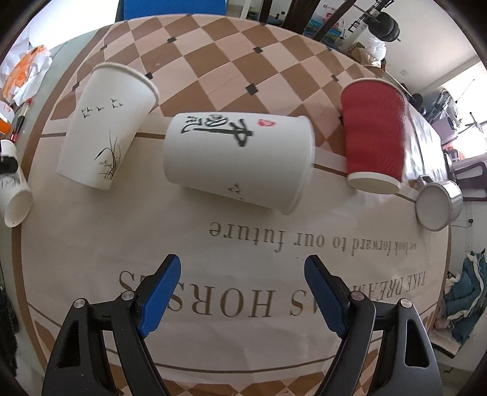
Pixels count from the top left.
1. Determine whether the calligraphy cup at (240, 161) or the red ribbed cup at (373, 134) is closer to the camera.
the calligraphy cup
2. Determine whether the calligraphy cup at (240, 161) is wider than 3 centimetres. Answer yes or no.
yes
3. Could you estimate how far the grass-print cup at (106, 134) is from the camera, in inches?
3.9 inches
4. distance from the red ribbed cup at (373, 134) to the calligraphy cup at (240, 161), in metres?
0.137 metres
